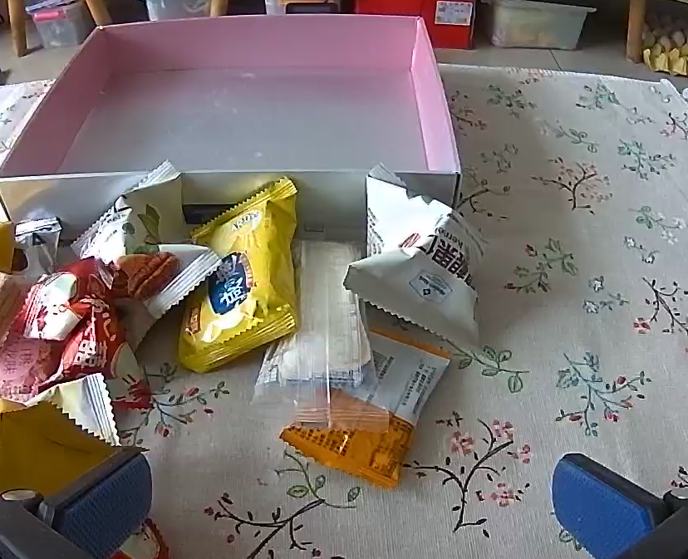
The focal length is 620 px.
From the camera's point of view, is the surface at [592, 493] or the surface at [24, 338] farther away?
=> surface at [24, 338]
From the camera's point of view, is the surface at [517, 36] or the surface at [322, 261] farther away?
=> surface at [517, 36]
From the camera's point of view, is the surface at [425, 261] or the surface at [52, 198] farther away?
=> surface at [52, 198]
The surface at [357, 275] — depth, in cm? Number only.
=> 25.4
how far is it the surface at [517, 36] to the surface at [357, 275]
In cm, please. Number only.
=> 108.7
